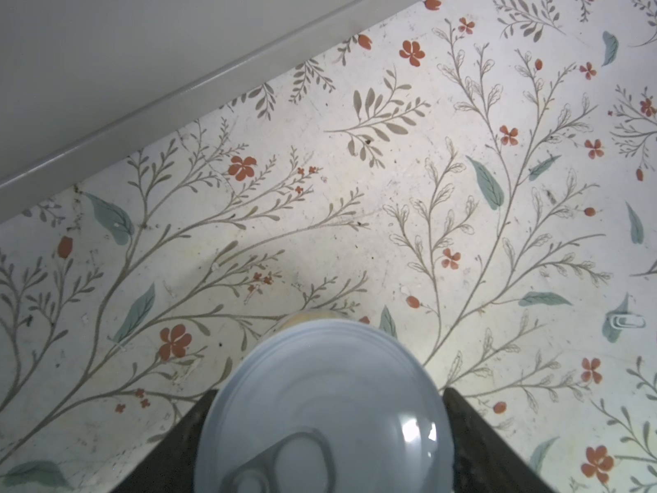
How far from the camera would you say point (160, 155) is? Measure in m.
About 0.147 m from the camera.
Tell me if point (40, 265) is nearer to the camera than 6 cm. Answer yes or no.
No.
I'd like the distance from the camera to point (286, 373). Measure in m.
Maybe 0.083 m.
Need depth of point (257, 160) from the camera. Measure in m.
It's about 0.154 m away.
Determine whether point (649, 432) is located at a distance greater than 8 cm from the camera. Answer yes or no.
Yes.
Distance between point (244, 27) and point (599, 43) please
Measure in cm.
It comes to 24.7 cm.
